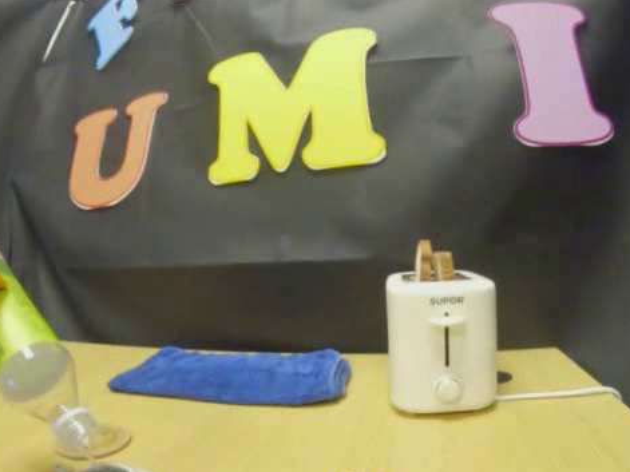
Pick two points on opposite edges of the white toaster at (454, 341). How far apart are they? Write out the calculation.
True size ~ 12.1 cm
Endpoints: (388, 343), (496, 340)
Size in pixels = sqrt((496 - 388)**2 + (343 - 340)**2) = 108 px
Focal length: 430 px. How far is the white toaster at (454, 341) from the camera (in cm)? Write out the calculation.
Depth = focal length * true size / size in pixels = 430 * 12.1 / 108 = 48.2 cm
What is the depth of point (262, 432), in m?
0.434
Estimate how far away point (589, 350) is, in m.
0.635
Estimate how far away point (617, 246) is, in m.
0.580
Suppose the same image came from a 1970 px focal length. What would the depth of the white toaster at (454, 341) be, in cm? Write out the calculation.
Depth = focal length * true size / size in pixels = 1970 * 12.1 / 108 = 220.7 cm
